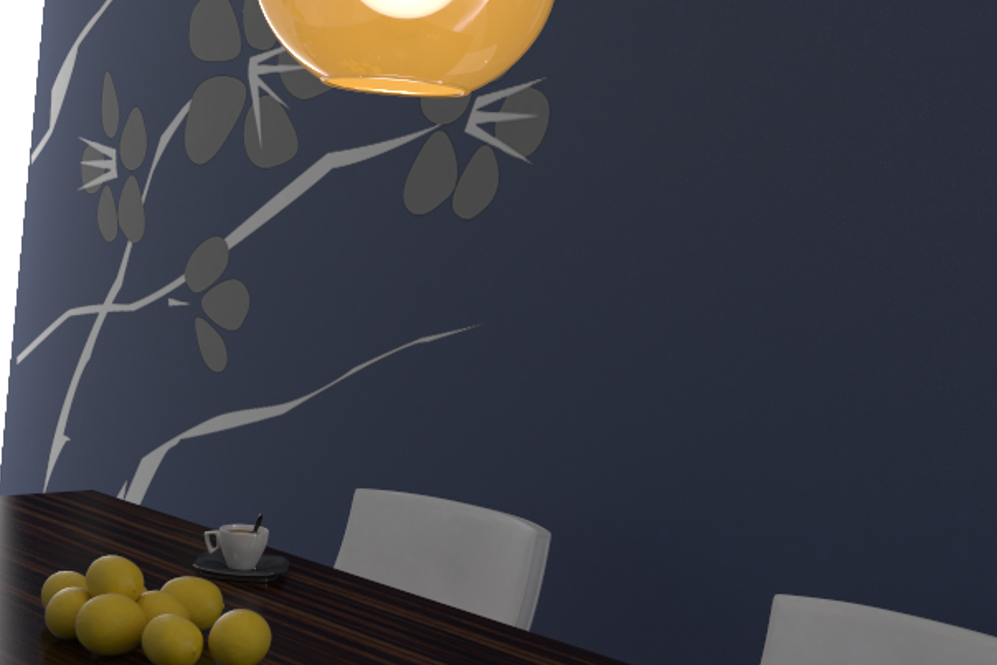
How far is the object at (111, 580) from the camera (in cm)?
197.2
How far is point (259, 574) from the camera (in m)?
2.425
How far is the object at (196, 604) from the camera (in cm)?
204.6
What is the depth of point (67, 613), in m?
1.936
